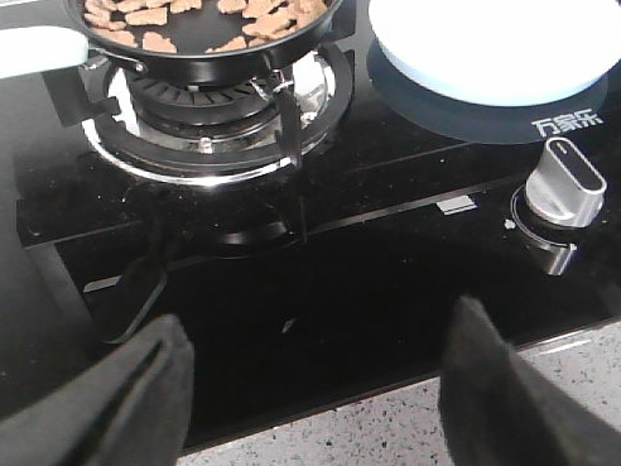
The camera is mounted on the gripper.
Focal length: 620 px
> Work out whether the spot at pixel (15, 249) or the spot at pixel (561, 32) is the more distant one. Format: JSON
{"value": "spot at pixel (561, 32)"}
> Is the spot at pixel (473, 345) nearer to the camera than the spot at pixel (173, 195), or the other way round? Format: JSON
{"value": "spot at pixel (473, 345)"}
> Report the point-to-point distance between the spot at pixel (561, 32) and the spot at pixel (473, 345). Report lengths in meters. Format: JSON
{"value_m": 0.422}
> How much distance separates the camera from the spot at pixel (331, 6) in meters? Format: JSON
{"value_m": 0.347}
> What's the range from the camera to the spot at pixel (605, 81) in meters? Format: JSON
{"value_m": 0.430}
